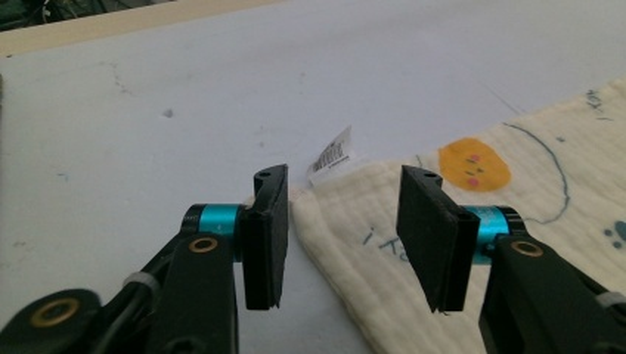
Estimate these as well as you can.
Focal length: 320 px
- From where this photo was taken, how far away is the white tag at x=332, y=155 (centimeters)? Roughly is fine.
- About 17cm.
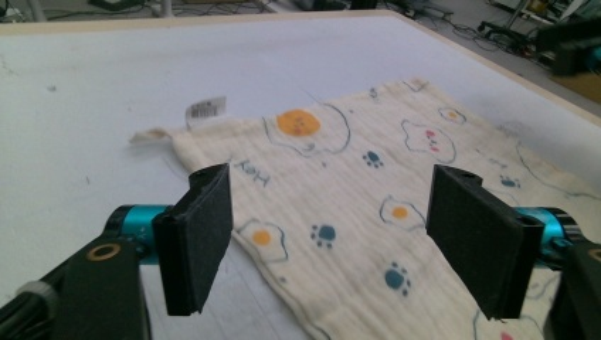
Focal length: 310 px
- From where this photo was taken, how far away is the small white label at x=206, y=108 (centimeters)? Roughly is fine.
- About 24cm.
